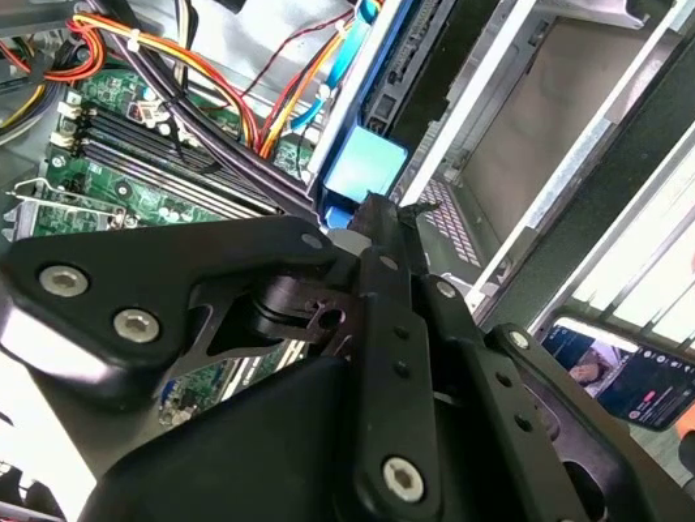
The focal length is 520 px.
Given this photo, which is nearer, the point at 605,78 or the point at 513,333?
the point at 513,333

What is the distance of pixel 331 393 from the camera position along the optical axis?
82 millimetres

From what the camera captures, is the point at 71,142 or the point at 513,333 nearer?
the point at 513,333

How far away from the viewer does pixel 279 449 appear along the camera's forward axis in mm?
68

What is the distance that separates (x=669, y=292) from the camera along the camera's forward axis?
1.325 feet

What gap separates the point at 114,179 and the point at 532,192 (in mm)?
264

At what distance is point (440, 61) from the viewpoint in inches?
7.00

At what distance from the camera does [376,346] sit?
0.281 ft

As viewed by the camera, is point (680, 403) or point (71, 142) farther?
point (680, 403)

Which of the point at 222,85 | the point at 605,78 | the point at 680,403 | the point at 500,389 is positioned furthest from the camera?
the point at 680,403

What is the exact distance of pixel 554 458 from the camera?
0.080 metres

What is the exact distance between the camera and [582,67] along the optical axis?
23.4cm

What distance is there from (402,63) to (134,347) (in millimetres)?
145

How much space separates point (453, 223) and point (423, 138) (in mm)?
89

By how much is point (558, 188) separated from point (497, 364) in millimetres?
108

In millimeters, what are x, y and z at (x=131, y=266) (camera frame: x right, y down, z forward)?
(-34, 1, 80)

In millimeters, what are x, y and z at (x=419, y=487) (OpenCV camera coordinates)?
(9, 28, 64)

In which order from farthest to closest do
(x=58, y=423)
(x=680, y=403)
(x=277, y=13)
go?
(x=680, y=403), (x=277, y=13), (x=58, y=423)

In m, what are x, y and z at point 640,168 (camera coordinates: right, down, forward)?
(0.100, -0.031, 0.174)

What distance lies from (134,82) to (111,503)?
0.310 m

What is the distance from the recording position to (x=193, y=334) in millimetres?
97

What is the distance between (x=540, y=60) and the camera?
289 mm

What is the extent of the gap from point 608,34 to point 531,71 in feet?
0.272
